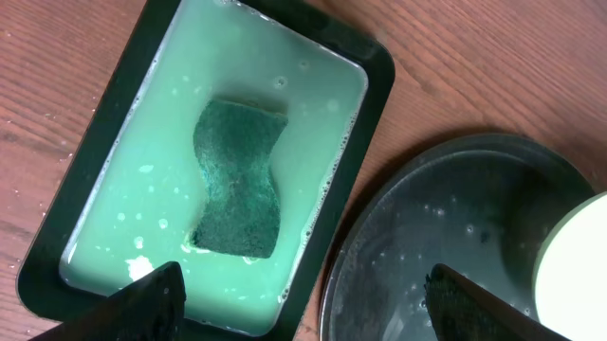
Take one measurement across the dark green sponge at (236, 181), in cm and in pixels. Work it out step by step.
Physical size ~ 11.3 cm
Edge pixels: (231, 254), (242, 104)
Apparent size = sqrt((242 - 231)**2 + (254 - 104)**2) = 150 px
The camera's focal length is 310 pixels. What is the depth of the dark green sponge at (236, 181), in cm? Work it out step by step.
Depth = focal length * physical size / apparent size = 310 * 11.3 / 150 = 23.4 cm
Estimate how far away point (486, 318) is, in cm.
6.6
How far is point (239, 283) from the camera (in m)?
0.258
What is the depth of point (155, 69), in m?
0.239
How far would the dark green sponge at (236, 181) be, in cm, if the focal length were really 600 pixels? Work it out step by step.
Depth = focal length * physical size / apparent size = 600 * 11.3 / 150 = 45.2 cm
